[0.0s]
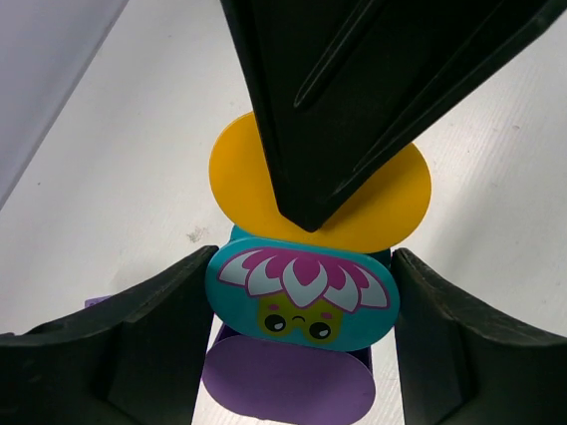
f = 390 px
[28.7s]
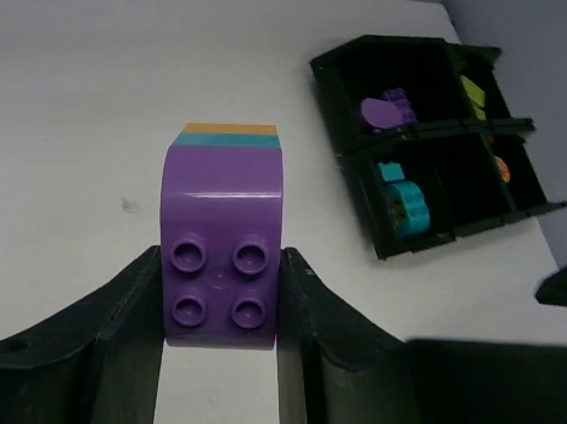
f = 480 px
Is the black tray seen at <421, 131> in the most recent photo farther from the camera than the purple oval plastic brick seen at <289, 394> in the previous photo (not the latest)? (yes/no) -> Yes
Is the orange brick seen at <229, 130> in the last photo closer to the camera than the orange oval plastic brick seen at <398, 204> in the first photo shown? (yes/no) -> No
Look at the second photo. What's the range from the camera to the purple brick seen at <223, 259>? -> 12.4cm
